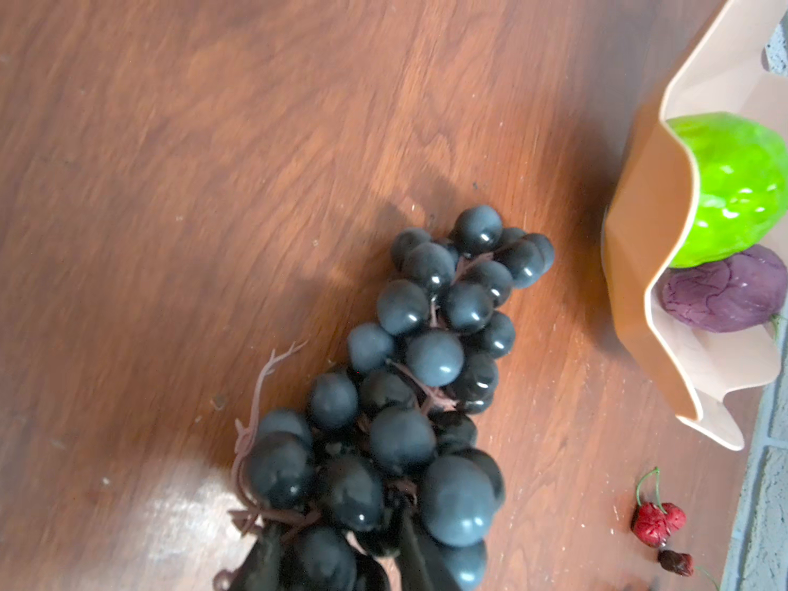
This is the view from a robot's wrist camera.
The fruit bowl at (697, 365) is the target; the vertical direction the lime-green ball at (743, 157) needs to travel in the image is down.
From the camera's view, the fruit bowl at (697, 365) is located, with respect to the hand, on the right.
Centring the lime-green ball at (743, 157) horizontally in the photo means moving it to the left.
